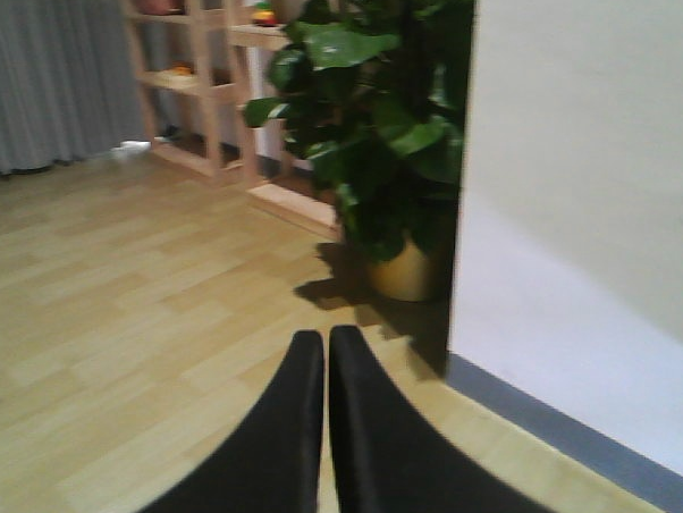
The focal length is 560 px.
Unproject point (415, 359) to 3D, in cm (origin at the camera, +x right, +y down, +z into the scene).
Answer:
(21.6, 29.8, 166.4)

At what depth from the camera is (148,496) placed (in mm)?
1070

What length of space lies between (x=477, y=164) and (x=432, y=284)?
0.663 m

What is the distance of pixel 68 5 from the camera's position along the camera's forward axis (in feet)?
9.537

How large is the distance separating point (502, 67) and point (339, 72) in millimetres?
399

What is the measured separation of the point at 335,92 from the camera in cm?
139.7

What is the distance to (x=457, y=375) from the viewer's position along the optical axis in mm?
1537

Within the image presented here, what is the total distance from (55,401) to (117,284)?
1.741 feet

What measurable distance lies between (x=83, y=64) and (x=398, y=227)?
2.342m

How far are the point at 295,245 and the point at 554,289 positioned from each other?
3.168 ft

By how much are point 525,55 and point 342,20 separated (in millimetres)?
678

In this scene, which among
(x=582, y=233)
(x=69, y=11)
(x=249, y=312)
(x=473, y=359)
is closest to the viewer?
(x=582, y=233)

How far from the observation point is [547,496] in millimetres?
1268

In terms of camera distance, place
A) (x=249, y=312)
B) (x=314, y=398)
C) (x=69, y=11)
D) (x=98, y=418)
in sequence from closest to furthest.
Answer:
(x=314, y=398), (x=98, y=418), (x=249, y=312), (x=69, y=11)

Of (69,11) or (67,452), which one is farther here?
(69,11)

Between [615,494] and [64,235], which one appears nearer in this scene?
[615,494]

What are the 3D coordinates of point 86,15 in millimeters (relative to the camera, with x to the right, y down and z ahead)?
(-1405, -1332, 3016)

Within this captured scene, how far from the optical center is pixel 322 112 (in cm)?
167.1

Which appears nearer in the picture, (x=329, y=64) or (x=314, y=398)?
(x=314, y=398)

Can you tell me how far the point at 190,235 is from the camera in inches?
81.12

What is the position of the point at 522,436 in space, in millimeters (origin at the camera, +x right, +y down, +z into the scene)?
(438, 435, 1413)

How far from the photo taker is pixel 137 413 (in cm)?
125.8

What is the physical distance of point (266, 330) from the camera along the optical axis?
4.987 ft
